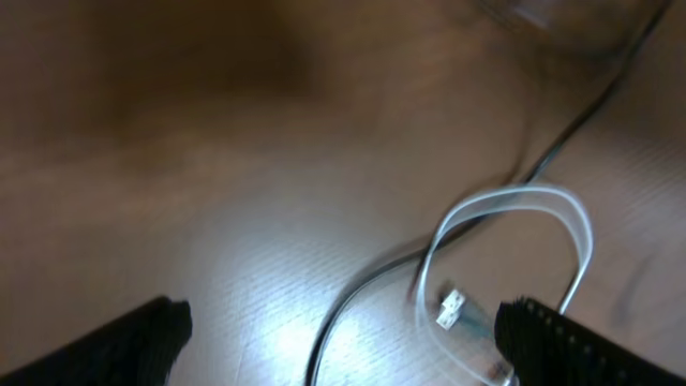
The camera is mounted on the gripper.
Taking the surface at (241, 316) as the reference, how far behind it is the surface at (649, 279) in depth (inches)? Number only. 3.0
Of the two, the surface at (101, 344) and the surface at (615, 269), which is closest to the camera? surface at (101, 344)
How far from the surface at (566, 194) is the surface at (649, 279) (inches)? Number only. 4.3
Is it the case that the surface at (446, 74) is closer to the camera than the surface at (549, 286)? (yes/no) Yes
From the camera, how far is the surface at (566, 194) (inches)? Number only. 8.8
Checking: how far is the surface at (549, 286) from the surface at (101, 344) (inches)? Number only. 9.8
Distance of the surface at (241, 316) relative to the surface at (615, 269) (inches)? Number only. 10.1
